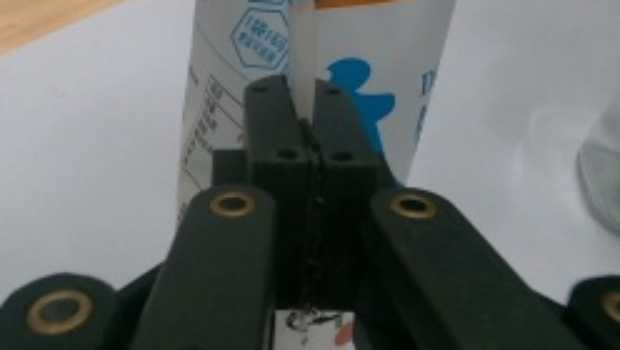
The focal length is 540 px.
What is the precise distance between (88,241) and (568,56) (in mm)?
322

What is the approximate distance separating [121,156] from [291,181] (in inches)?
7.33

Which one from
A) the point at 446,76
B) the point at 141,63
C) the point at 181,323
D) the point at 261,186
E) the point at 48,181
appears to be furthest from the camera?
the point at 446,76

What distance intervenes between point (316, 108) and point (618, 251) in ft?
0.694

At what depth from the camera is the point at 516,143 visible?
0.989 feet

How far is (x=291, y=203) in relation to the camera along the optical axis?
87 millimetres

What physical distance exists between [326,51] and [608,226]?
0.204 m

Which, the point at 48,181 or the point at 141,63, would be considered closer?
the point at 48,181

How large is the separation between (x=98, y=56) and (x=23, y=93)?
0.049m

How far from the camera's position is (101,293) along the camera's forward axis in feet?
0.206

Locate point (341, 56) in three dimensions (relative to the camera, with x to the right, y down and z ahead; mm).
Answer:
(7, -28, 127)

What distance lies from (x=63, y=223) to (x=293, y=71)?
0.156m

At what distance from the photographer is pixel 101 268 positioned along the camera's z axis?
20.8 cm

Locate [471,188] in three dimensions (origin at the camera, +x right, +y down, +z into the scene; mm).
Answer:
(77, 6, 272)

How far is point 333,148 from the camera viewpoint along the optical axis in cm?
9.2

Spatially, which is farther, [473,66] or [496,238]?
[473,66]

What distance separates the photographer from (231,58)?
0.145 m

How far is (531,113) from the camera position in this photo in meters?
0.322

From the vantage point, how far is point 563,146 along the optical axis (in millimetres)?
306

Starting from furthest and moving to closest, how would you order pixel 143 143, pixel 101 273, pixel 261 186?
pixel 143 143 > pixel 101 273 > pixel 261 186

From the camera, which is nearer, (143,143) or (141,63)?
(143,143)

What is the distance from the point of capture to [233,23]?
139 millimetres

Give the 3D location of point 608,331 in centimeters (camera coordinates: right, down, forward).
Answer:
(3.2, 1.7, 6.3)
